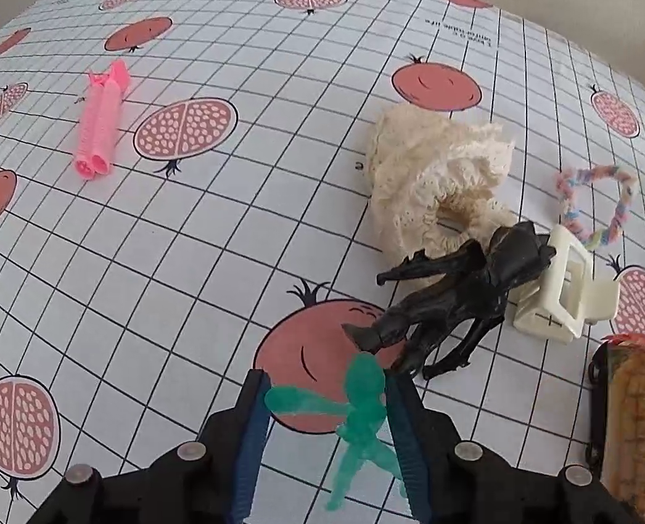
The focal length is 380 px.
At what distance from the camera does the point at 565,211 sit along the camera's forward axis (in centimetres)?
19.1

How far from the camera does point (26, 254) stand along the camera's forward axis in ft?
0.617

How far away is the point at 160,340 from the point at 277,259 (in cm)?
7.1

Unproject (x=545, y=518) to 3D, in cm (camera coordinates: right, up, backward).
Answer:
(4.8, -5.4, -5.7)

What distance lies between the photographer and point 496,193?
211 millimetres

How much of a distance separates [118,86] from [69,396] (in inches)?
8.52

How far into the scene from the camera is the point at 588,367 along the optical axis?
164mm

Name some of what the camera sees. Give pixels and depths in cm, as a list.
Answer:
- black toy creature [450,304]: 14.6 cm

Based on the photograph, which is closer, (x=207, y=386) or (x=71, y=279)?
(x=207, y=386)

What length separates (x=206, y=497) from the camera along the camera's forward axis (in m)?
0.066

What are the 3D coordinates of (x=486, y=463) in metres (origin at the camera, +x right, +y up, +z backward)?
(0.036, -0.044, -0.069)

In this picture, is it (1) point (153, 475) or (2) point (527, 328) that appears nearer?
(1) point (153, 475)

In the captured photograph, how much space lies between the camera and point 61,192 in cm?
20.8

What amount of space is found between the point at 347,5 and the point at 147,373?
0.357 meters

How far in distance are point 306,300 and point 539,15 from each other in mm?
478

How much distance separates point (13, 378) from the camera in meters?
0.154

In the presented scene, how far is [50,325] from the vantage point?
0.169m

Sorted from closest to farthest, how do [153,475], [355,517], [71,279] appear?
1. [153,475]
2. [355,517]
3. [71,279]
